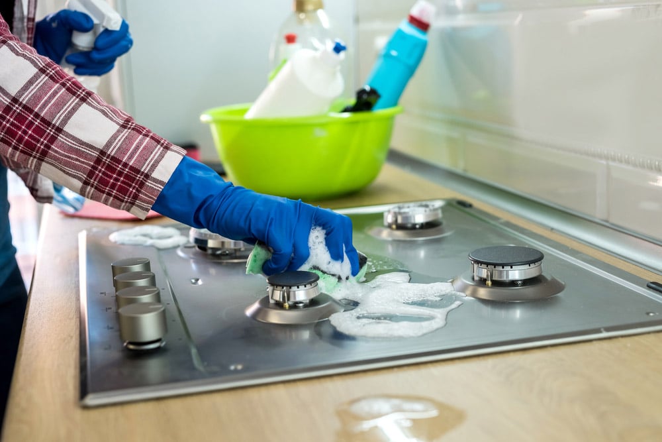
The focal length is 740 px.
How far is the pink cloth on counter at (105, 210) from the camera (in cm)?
132.5
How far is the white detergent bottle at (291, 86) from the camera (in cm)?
130.6
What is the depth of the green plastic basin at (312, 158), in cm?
130.9
